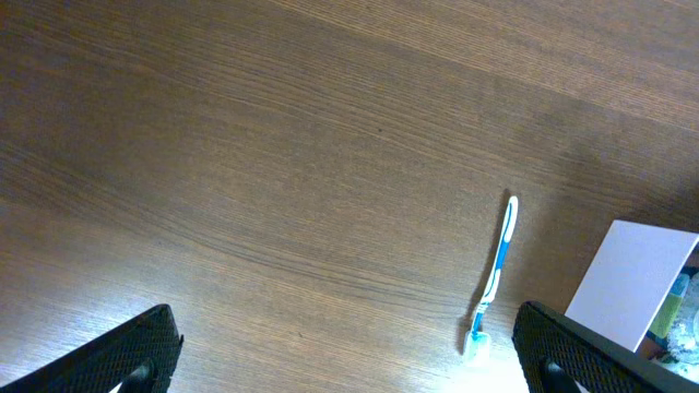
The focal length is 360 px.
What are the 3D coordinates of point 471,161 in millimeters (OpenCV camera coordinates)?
(130, -39, 382)

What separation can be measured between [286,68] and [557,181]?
0.317 m

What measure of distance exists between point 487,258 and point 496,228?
0.111ft

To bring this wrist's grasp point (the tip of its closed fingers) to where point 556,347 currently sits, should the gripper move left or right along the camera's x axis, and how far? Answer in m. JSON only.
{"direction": "right", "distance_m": 0.046}

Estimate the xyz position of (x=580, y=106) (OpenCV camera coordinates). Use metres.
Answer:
(0.248, -0.098, 0.380)

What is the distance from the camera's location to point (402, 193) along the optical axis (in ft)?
1.256

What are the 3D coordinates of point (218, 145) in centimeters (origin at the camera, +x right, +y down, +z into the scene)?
(-14.1, -5.5, 37.7)

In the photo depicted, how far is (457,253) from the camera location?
38.8 centimetres

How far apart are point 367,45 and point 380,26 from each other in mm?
24

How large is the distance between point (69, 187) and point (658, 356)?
66.9 centimetres

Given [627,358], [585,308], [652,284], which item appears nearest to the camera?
[627,358]

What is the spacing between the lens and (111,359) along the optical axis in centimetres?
7.0

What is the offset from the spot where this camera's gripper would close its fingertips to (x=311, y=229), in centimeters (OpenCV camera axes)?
(-4.1, 0.2, 28.9)

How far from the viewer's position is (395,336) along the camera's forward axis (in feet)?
1.288

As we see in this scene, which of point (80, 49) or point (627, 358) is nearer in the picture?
point (627, 358)

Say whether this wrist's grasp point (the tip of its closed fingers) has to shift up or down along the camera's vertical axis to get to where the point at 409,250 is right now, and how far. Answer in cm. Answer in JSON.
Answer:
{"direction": "down", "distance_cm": 2.4}

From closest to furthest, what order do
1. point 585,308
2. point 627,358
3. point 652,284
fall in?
1. point 627,358
2. point 652,284
3. point 585,308

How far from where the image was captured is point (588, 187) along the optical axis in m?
0.385

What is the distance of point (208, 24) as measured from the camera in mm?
370

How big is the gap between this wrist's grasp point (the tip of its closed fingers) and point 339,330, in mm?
317

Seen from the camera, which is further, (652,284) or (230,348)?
(230,348)

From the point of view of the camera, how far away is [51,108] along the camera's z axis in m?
0.372

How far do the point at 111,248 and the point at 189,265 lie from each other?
86 millimetres

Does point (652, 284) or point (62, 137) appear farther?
point (62, 137)

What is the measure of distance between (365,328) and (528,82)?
1.049 feet

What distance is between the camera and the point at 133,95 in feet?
1.223

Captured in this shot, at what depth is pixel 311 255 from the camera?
0.386m
